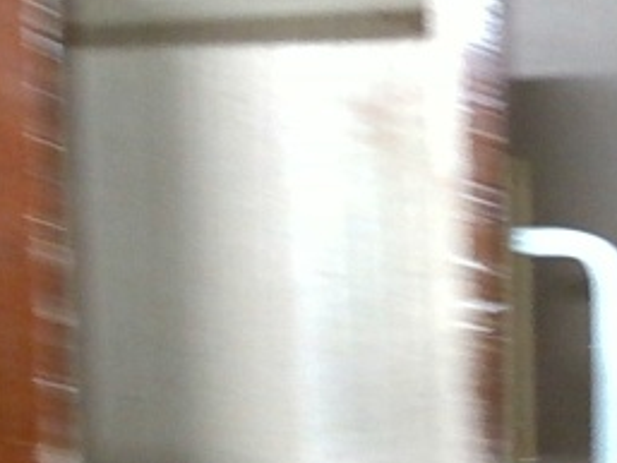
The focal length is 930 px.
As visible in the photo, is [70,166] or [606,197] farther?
[606,197]

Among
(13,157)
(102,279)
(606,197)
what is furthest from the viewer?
(606,197)

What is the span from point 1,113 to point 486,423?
0.148 metres

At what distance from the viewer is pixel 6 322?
9.79 inches

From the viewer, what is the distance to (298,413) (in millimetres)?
288

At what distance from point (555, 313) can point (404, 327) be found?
0.472ft

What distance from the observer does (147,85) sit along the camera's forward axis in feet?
0.908

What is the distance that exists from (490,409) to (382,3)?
12.0 cm

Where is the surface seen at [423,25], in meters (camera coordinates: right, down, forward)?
(0.035, -0.063, 0.281)

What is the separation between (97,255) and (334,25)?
0.316ft

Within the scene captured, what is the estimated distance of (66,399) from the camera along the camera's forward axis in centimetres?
25.0

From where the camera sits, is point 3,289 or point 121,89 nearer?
point 3,289

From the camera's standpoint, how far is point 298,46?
0.927 ft

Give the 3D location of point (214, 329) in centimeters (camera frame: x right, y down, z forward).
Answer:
(-2.7, 3.0, 28.5)

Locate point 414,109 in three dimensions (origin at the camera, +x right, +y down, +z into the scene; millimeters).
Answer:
(33, -38, 285)

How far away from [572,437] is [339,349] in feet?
0.564

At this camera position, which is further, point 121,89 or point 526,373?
point 526,373

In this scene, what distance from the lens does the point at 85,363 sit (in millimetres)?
259

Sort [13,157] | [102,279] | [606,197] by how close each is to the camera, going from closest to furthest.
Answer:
1. [13,157]
2. [102,279]
3. [606,197]

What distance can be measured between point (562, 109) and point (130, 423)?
23.0cm

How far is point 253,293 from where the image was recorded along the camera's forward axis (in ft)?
0.938

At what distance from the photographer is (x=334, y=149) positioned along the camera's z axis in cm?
28.5

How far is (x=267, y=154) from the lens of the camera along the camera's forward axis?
0.934ft
